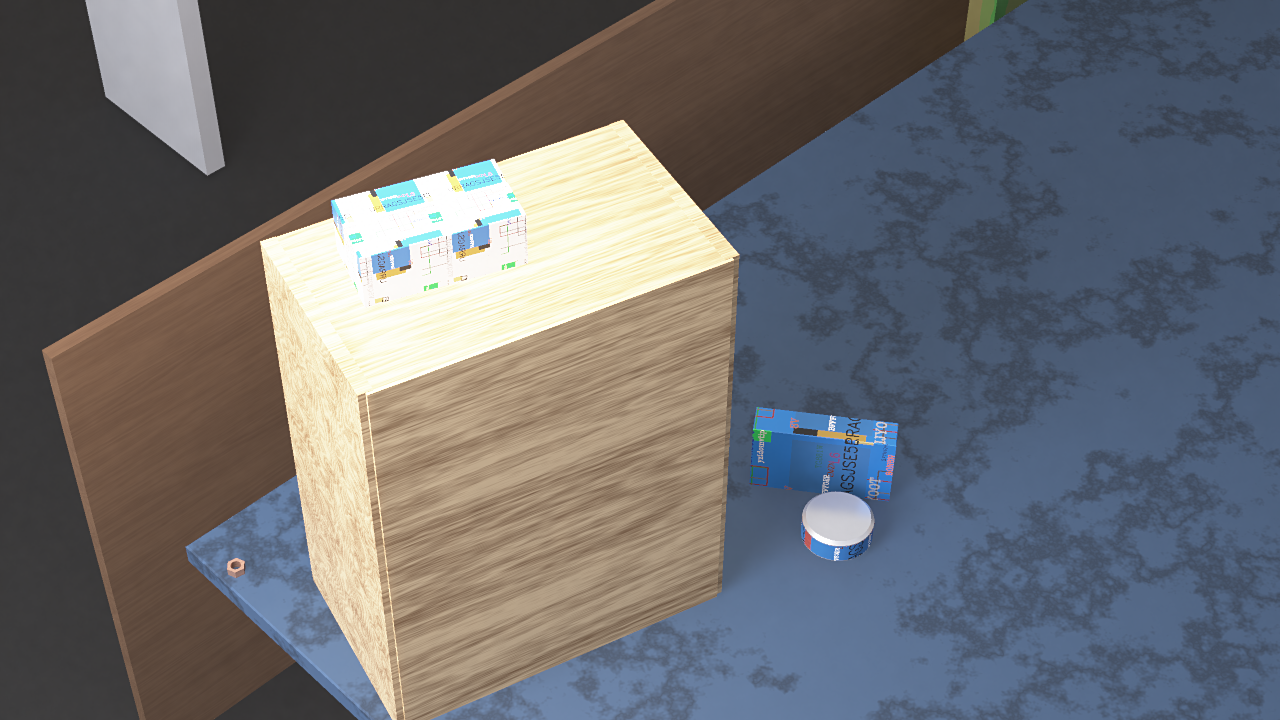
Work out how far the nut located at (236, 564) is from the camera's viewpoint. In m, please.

2.51 m.

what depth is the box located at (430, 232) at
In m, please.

2.05 m.

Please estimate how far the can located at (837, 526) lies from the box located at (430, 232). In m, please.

0.71 m.

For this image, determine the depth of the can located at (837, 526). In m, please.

2.52 m.

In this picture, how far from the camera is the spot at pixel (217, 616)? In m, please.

3.02 m.

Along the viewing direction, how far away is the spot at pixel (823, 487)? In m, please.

2.60 m.

